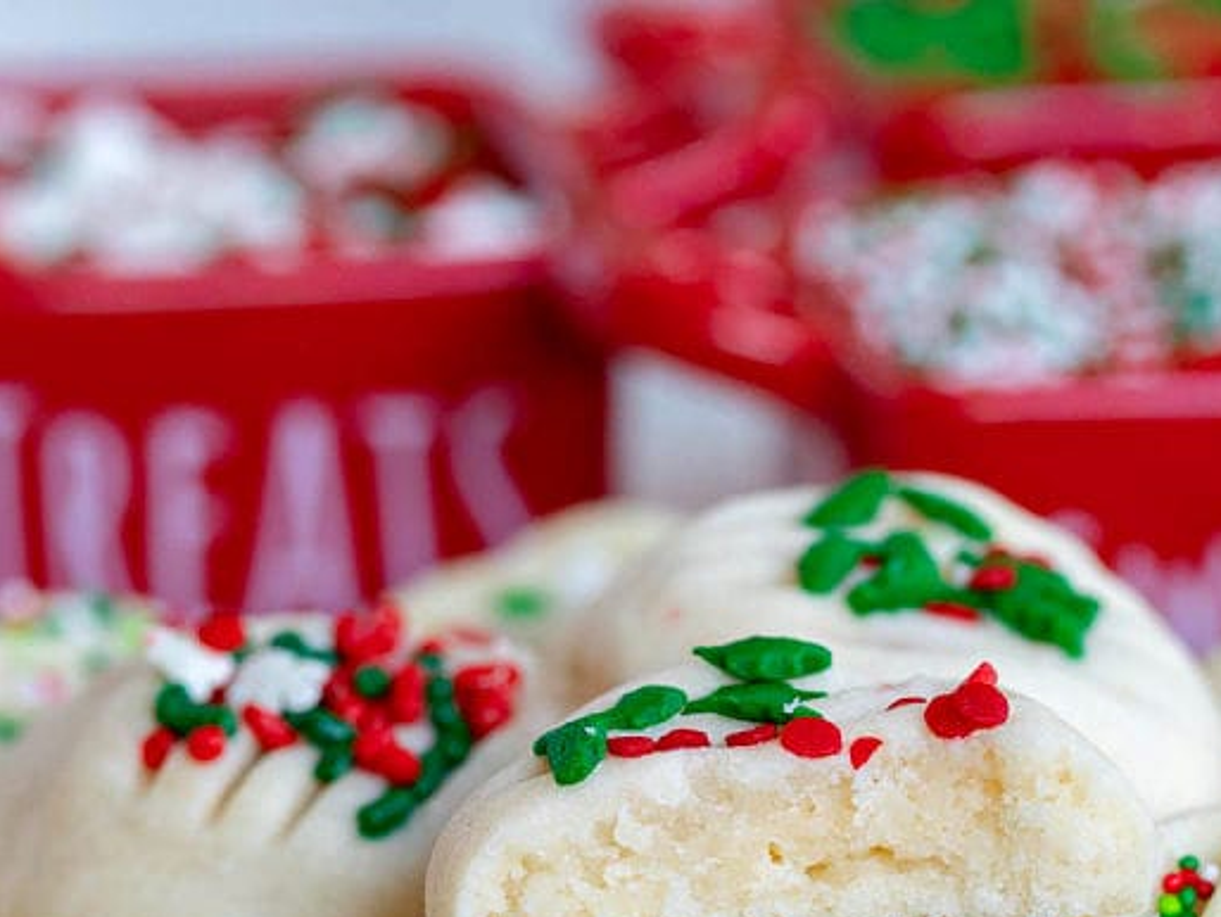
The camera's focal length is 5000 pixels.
**Question:** Which has the larger depth value, the spot at (1010, 416) or the shortbread cookie at (773, 825)?
1) the shortbread cookie at (773, 825) 2) the spot at (1010, 416)
**Answer:** 2

**Question:** Which has the larger depth value, the spot at (754, 566) or the spot at (1, 521)?
1) the spot at (1, 521) 2) the spot at (754, 566)
**Answer:** 1

**Question:** Find the depth of the spot at (573, 431).
1) 5.4 inches 2) 2.8 inches 3) 20.1 inches 4) 10.4 inches
**Answer:** 3

**Question:** What's the distance between the shortbread cookie at (773, 825) and the spot at (573, 431)?
1) 6.7 inches 2) 14.2 inches
**Answer:** 1

